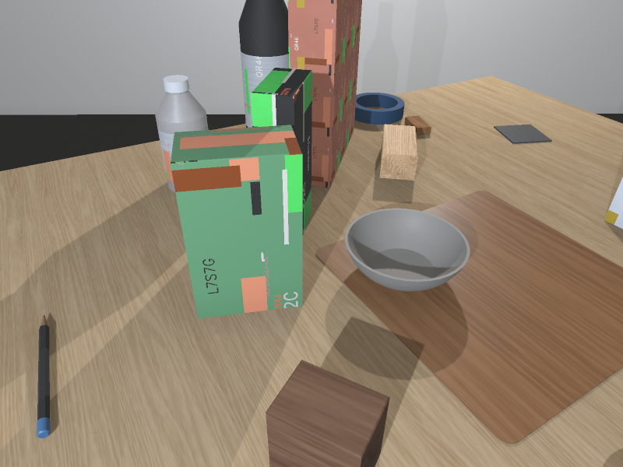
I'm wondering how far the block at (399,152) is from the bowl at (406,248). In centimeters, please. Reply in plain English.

Measured point to point, the bowl at (406,248) and the block at (399,152) are 18 centimetres apart.

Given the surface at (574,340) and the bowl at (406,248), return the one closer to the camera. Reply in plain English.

Comparing the surface at (574,340) and the bowl at (406,248), the smaller distance from the camera belongs to the surface at (574,340).

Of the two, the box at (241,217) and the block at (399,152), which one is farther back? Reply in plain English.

Between the box at (241,217) and the block at (399,152), the object deeper in the scene is the block.

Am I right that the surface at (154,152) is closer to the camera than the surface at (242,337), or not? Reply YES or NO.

NO

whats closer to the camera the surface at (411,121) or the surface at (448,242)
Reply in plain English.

Looking at the surface at (411,121) and the surface at (448,242), what sits nearer the lens is the surface at (448,242).

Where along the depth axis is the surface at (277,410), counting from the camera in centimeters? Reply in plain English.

From where the picture was taken, the surface at (277,410) is about 30 centimetres away.

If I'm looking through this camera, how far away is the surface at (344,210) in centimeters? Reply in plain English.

The distance between the lens and the surface at (344,210) is 62 centimetres.

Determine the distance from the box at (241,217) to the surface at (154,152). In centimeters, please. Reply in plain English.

distance from the box at (241,217) to the surface at (154,152) is roughly 41 centimetres

